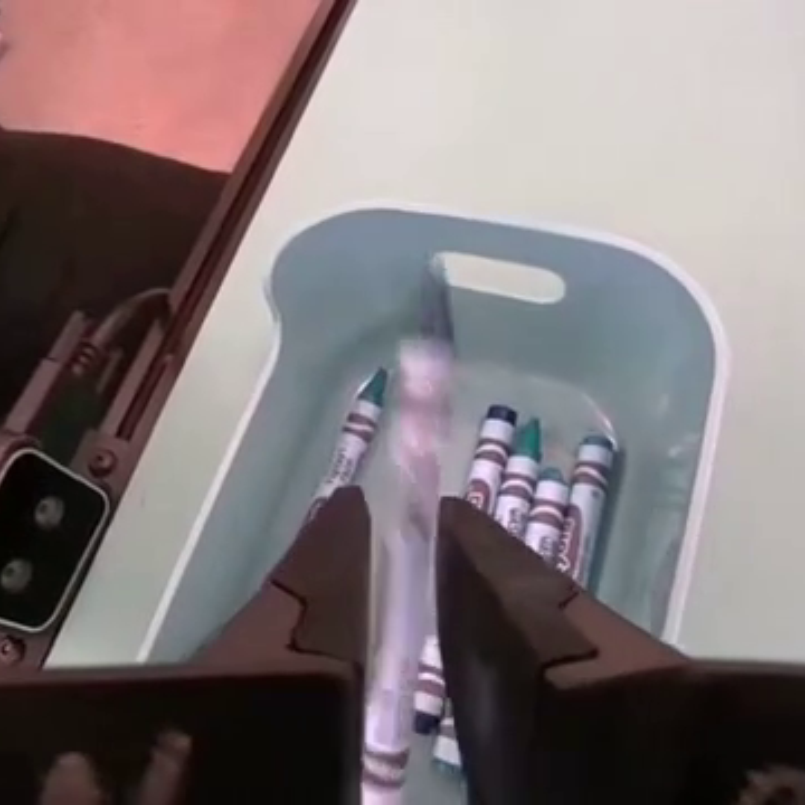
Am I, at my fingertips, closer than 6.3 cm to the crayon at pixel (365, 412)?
No
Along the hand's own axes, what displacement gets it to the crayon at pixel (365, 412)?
0.1 cm to the left, 2.1 cm down and 10.4 cm forward
